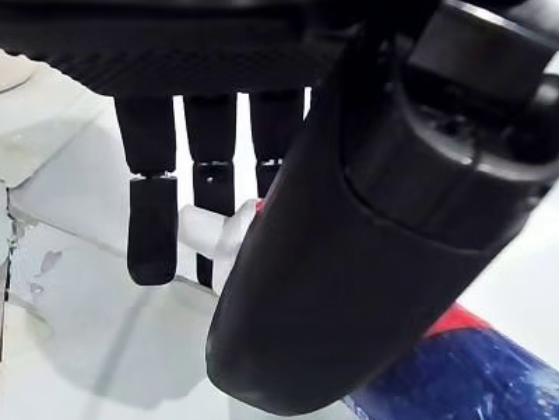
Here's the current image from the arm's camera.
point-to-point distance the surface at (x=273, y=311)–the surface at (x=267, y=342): 0.3 inches
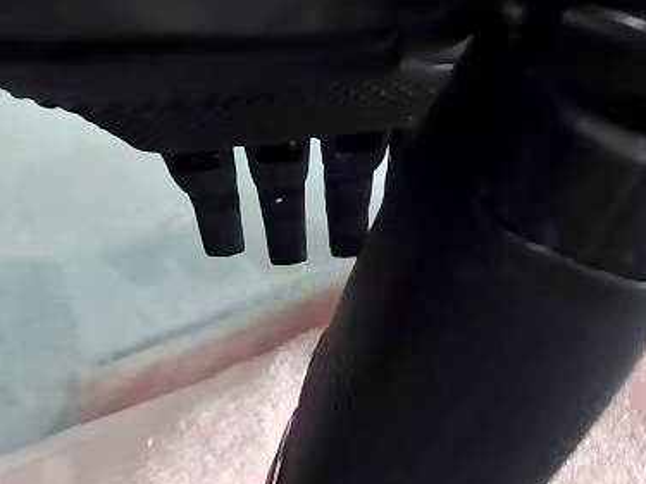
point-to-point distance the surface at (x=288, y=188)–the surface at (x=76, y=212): 6.4 inches
